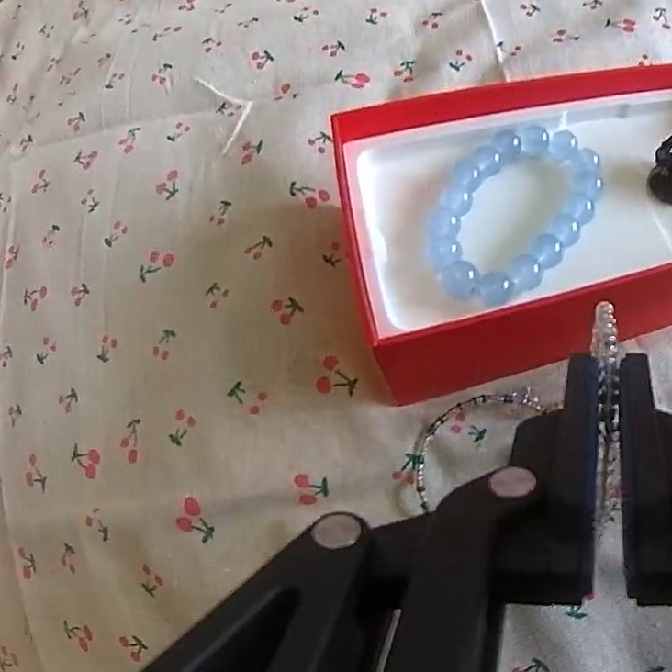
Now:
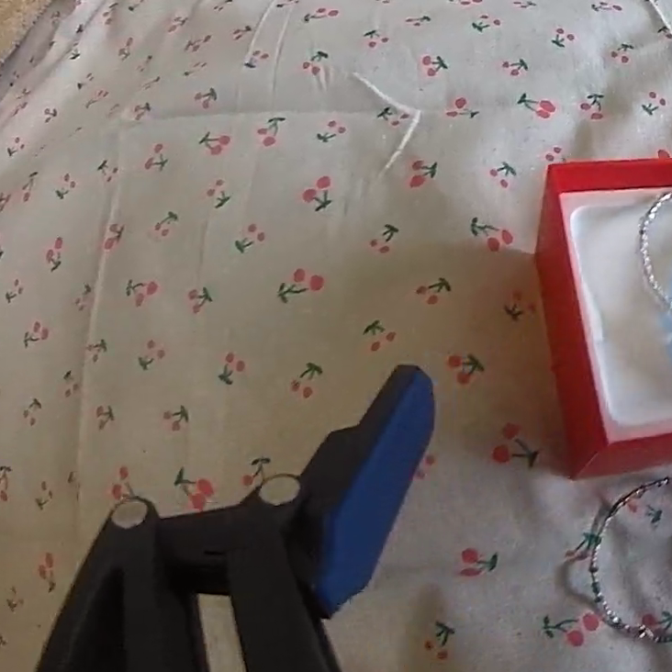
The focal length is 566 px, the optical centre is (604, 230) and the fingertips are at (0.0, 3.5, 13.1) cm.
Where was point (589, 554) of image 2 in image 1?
[414, 474]
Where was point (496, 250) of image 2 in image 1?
[313, 207]
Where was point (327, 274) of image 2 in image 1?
[176, 252]
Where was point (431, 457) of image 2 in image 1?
[263, 394]
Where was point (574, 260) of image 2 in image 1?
[355, 198]
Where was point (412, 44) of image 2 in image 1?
[243, 44]
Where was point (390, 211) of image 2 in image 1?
[225, 189]
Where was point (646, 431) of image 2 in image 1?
[405, 336]
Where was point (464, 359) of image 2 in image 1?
[285, 302]
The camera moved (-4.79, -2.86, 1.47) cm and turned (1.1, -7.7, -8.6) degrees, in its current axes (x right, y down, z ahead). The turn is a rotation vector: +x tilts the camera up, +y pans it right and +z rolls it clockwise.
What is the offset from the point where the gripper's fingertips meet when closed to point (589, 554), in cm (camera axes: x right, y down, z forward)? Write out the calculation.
Same point in image 1: (414, 474)
Lens distortion: too large to triangulate
Depth by eye ≈ 16.4 cm
Right of the camera ≈ -0.5 cm
Down from the camera ≈ 10.6 cm
Offset = (right, down, depth) - fingertips = (-0.5, 10.6, 16.4) - (0.0, 3.5, 13.1) = (-0.5, 7.1, 3.3) cm
Between the fingers? no
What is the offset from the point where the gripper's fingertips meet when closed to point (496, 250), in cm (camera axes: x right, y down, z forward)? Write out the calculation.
Same point in image 1: (313, 207)
Lens distortion: too large to triangulate
Depth by eye ≈ 21.3 cm
Right of the camera = (x - centre x) × depth / focal length = (496 - 604) × 21.3 / 566 = -4.1 cm
Down from the camera = (y - centre y) × depth / focal length = (250 - 230) × 21.3 / 566 = 0.8 cm
Offset = (right, down, depth) - fingertips = (-4.1, 0.8, 21.3) - (0.0, 3.5, 13.1) = (-4.1, -2.7, 8.2) cm
Between the fingers? no
